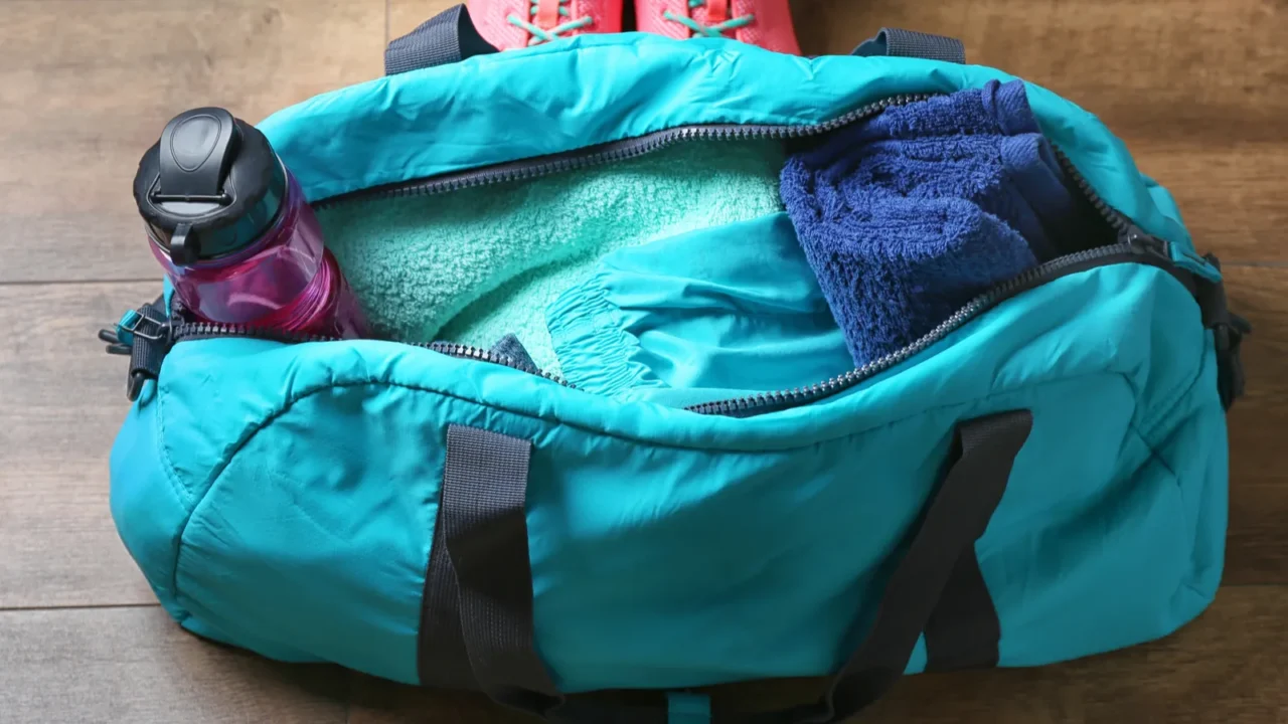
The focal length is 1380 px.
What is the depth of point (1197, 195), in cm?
91.3
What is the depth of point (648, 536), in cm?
66.5
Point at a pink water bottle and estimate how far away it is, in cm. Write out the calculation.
Pixel: (239, 229)
Edge pixels: (162, 132), (345, 338)
Span in pixels = √((345 − 162)² + (338 − 132)²) = 276 px
Physical span ≈ 12.6 cm
Depth = focal length × physical span / span in pixels = 1380 × 12.6 / 276 = 63.0 cm
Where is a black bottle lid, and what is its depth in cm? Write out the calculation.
Pixel: (209, 186)
Edge pixels: (170, 257), (244, 122)
Span in pixels = √((244 − 170)² + (257 − 122)²) = 154 px
Physical span ≈ 6.9 cm
Depth = focal length × physical span / span in pixels = 1380 × 6.9 / 154 = 61.8 cm
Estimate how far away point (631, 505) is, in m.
0.658
